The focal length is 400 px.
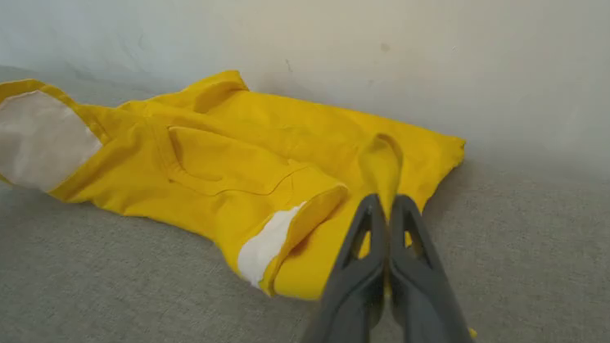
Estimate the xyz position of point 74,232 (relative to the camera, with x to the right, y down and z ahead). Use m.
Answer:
(-0.163, 0.044, 0.328)

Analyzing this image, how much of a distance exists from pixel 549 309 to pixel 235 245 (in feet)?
0.65

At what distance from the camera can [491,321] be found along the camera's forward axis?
232mm

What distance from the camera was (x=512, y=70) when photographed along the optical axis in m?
0.37

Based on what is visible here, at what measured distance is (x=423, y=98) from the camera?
0.44 m

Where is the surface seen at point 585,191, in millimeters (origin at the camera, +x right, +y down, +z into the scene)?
(231, 18, 299)

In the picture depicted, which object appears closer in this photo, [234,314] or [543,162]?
[234,314]

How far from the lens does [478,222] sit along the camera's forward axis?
0.29 meters

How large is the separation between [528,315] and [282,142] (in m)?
0.23

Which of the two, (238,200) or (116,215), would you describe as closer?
(238,200)

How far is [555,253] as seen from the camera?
0.26 m

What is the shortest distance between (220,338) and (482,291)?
0.532ft

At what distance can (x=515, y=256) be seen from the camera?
26.2 cm

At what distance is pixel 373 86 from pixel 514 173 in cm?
20.2

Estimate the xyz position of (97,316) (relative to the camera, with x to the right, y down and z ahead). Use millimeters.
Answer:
(-123, 88, 275)

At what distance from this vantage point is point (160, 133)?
34.2 cm

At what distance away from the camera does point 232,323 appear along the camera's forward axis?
0.26 m

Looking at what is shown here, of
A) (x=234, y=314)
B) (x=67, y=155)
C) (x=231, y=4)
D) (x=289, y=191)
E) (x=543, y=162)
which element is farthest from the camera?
(x=231, y=4)

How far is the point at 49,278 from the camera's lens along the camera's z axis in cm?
30.1

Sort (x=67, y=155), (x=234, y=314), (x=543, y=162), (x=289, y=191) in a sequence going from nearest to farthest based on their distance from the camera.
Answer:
1. (x=234, y=314)
2. (x=289, y=191)
3. (x=67, y=155)
4. (x=543, y=162)

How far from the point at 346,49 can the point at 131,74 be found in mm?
376

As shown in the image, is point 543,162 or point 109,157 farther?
point 543,162

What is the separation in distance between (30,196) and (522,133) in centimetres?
46.1
